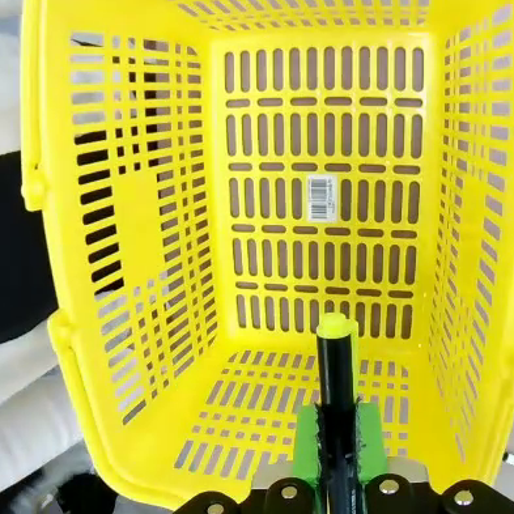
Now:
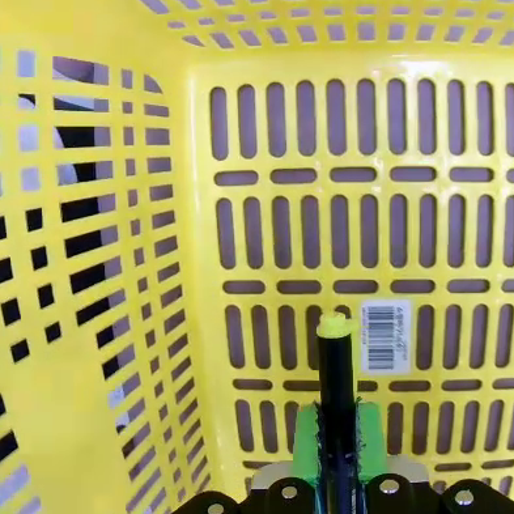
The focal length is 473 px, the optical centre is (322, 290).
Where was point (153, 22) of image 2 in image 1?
[191, 20]
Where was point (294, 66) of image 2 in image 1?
[271, 40]
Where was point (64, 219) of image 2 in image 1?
[146, 115]
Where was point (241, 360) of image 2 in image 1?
[237, 213]
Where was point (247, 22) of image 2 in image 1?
[242, 19]
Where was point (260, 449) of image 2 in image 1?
[246, 273]
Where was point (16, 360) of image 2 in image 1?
[120, 173]
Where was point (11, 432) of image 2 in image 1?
[113, 205]
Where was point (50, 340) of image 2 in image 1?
[135, 169]
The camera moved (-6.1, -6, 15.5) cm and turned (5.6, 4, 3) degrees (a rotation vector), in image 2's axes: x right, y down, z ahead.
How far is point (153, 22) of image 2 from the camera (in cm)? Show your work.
Same point in image 1: (191, 20)
Lens distortion: too large to triangulate
Estimated depth ~ 14.7 cm
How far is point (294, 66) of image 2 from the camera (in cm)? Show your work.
Same point in image 1: (271, 40)
Lens distortion: too large to triangulate
Estimated depth ~ 20.0 cm
